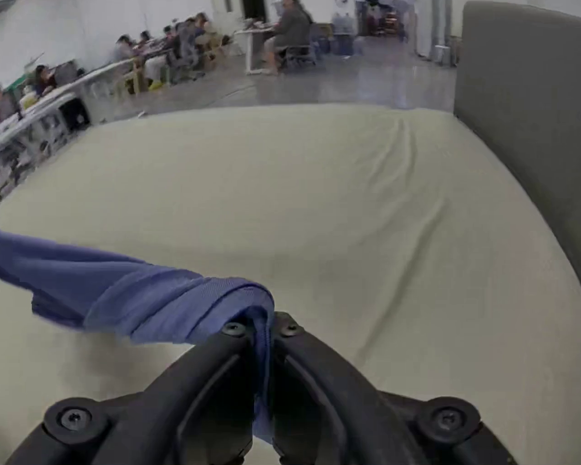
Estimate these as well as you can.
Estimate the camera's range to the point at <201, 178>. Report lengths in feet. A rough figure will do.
2 ft
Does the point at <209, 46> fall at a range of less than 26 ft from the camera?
yes
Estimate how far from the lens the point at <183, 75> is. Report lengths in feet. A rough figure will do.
12 ft
